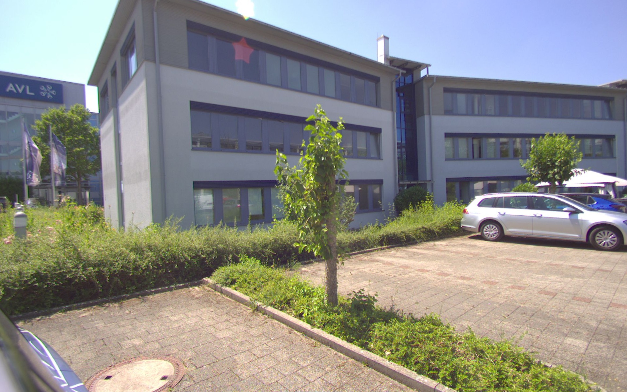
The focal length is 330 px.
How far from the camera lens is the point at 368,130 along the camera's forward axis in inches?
793

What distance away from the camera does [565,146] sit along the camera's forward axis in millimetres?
10643

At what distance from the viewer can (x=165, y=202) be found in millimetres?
12547

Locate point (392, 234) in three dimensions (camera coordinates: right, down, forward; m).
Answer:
(2.33, 1.06, 9.06)

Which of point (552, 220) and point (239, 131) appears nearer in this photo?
point (552, 220)

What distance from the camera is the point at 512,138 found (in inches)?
995

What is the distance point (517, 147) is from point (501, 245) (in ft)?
83.3

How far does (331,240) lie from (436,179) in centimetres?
1795

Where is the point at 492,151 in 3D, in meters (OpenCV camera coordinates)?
(14.00, -3.24, 24.79)

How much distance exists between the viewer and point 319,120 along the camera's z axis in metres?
3.72

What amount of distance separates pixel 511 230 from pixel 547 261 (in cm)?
289

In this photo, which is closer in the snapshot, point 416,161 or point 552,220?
point 552,220

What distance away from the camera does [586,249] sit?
8.39m

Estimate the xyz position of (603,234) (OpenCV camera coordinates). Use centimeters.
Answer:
(736, 97, 813)

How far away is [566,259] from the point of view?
705 cm

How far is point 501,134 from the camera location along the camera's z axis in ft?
81.2

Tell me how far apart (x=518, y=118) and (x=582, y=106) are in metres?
7.01

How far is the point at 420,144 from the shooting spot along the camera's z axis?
23.7 metres

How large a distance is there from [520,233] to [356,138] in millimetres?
11595

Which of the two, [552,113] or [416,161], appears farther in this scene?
[552,113]

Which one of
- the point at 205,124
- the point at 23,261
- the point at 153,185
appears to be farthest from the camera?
the point at 205,124

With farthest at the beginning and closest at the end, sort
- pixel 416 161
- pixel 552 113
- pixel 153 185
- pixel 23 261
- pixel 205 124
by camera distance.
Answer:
pixel 552 113
pixel 416 161
pixel 205 124
pixel 153 185
pixel 23 261

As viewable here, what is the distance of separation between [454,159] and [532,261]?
18.3 meters
